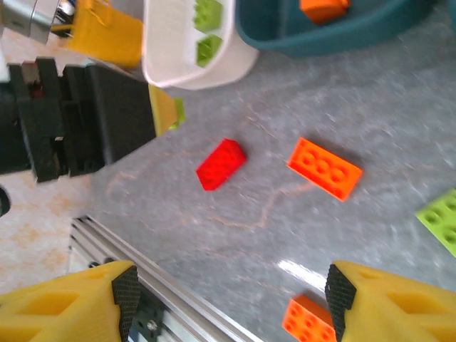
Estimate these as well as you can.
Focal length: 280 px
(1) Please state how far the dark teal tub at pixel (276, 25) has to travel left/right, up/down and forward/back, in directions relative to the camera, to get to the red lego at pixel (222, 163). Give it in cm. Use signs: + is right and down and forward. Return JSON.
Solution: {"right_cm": -5.7, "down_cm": 14.4, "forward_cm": 3.6}
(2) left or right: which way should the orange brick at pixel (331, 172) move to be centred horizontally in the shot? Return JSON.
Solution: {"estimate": "left"}
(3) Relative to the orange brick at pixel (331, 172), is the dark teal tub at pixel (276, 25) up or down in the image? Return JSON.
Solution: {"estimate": "up"}
